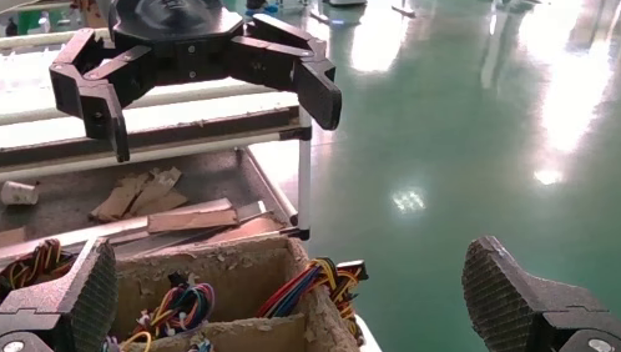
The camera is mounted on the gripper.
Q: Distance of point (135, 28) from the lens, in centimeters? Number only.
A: 29.7
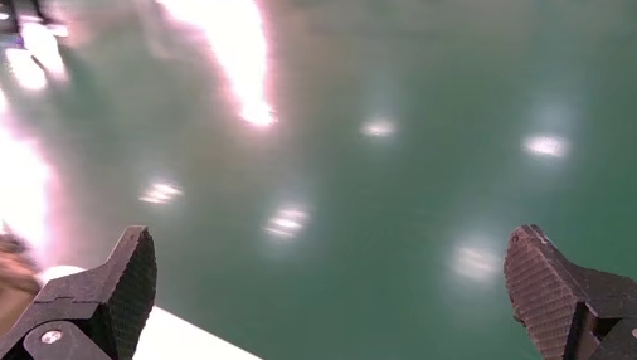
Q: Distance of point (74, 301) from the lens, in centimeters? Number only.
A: 10.8
